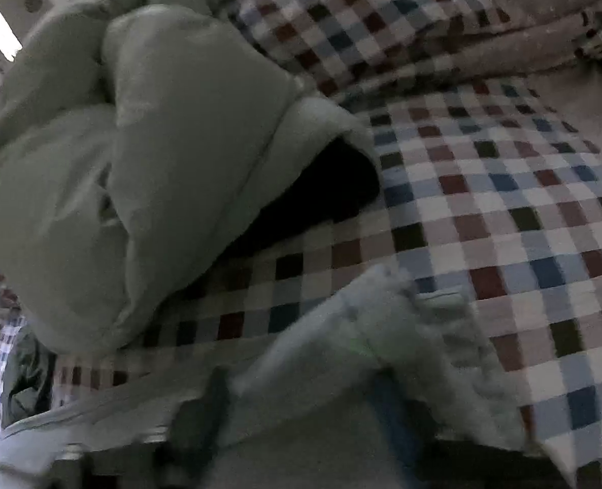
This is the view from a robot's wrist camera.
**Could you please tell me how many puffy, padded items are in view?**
There is one puffy, padded item in view.

**Of the grey-green puffy jacket at (132, 144) and pixel (286, 299), is the latter farther from the camera?**
yep

**Estimate, in the real 3D scene, the distance from the grey-green puffy jacket at (132, 144) to pixel (294, 298).**
15.7cm

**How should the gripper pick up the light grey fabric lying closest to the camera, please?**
Pinch a raised fold of the fabric gently and lift it slowly so it doesn't snag or drag the cloth beneath it.

**Tell me if pixel (309, 96) is beyond 10cm from the camera.**
yep

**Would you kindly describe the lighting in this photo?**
Dim and rather muted.

